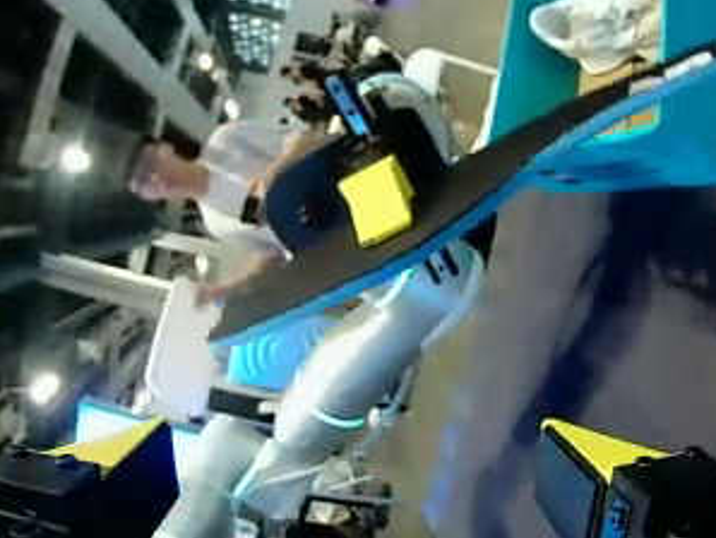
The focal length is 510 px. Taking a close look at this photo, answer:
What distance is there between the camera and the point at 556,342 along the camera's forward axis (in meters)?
0.654

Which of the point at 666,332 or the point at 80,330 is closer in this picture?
the point at 666,332

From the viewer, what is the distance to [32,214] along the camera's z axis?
5186mm

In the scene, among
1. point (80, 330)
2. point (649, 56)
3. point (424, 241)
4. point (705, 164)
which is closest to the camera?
point (424, 241)

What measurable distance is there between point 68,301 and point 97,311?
453 millimetres

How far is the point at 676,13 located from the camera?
325 millimetres

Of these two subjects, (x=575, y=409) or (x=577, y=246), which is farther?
(x=577, y=246)

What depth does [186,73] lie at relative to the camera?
283.94 inches

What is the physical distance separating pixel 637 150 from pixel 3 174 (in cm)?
591.9

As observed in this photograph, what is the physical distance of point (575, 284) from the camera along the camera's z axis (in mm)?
639

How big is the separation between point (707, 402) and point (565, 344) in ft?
0.864

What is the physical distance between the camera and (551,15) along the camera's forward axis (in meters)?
0.590

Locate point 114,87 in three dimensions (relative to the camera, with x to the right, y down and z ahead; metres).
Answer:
(-3.347, -2.448, 6.031)

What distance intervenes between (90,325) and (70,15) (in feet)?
13.380

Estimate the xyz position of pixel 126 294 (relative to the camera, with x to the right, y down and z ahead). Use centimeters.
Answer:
(-280.2, 32.8, 567.5)

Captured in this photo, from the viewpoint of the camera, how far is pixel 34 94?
15.322ft

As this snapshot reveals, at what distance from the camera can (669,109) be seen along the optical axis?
0.331 meters

